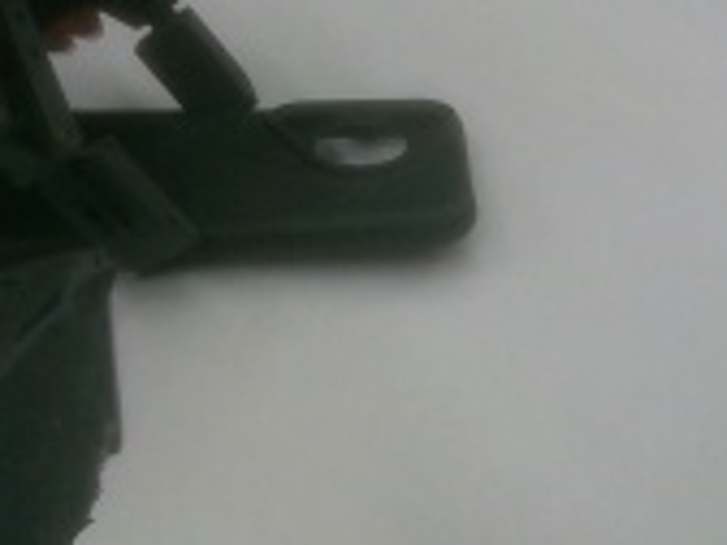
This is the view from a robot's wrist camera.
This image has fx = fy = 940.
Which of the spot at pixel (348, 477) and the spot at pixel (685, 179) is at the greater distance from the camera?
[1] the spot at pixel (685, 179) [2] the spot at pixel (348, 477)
[1]
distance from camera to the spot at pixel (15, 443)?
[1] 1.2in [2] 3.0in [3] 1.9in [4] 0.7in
[2]
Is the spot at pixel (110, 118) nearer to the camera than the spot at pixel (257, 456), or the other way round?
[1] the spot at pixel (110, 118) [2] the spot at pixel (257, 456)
[2]
